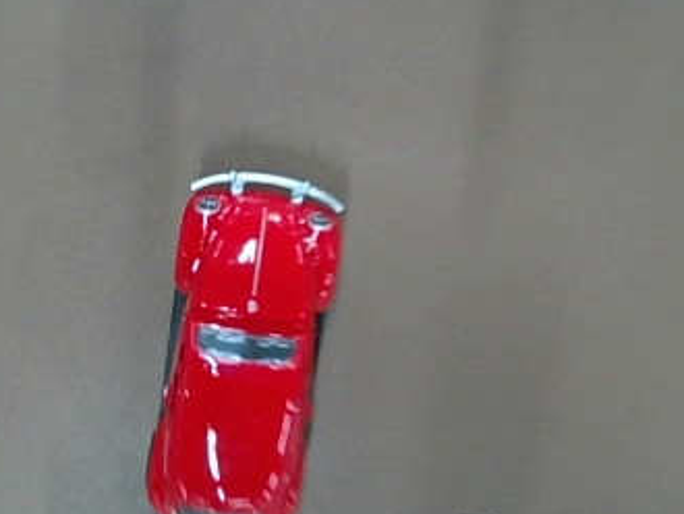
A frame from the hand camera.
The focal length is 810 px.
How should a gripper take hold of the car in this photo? Gently, by its two sides.
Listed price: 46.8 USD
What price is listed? The listed price is 46.8 USD.
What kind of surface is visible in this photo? The surface is plain and greyish-brown, with faint darker bands of shadow.
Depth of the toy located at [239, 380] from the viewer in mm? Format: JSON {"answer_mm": 215}
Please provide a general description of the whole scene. A glossy red model car with a silver front bumper is seen from above. Its front points towards the top of the photo, and its rear reaches the bottom edge. The area around it is otherwise empty.
